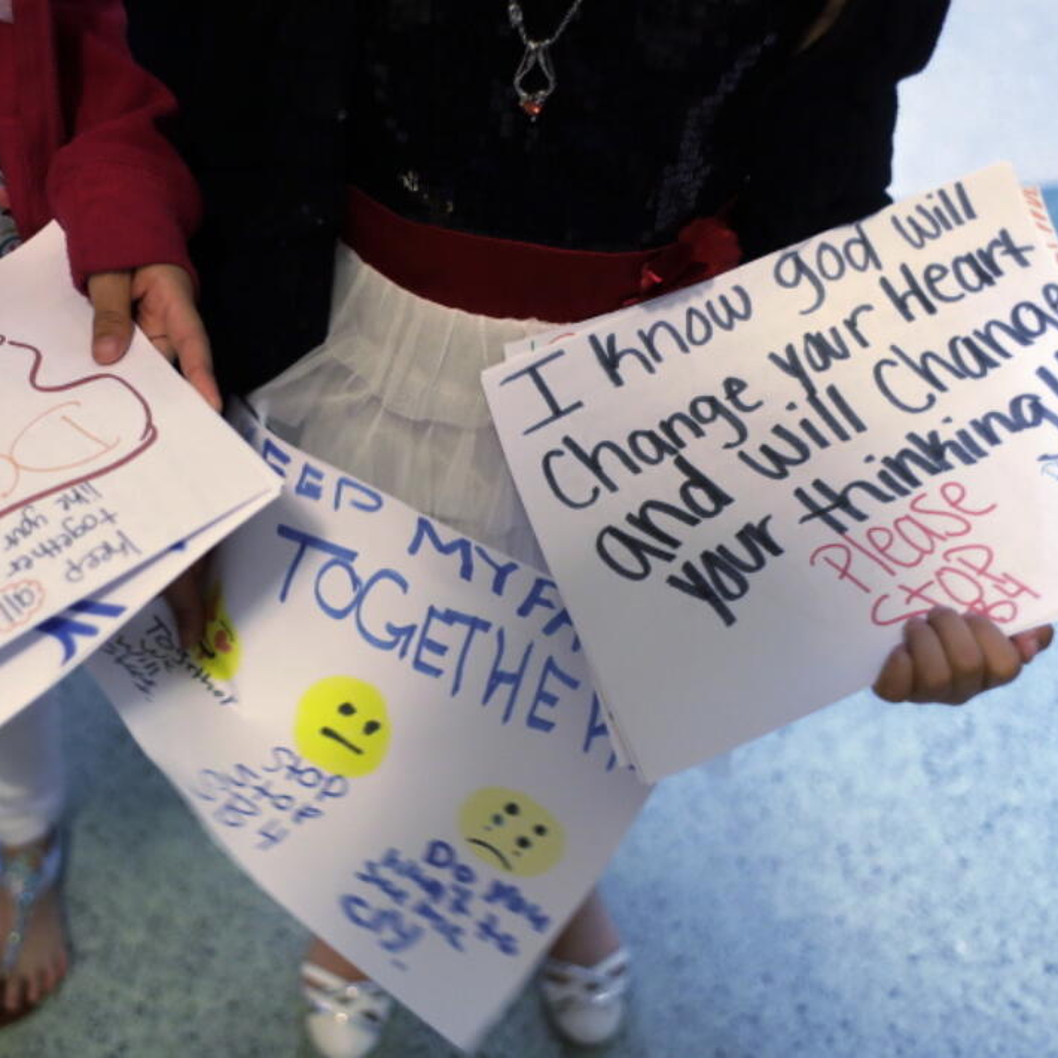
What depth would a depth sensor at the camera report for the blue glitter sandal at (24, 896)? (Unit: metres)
Approx. 1.073 meters
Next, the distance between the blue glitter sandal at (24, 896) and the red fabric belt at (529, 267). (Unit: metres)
Approx. 0.603 meters
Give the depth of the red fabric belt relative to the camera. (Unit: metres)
Approx. 0.773 meters
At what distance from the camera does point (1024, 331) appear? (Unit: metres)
Approx. 0.753 meters
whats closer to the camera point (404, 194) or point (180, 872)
Point (404, 194)
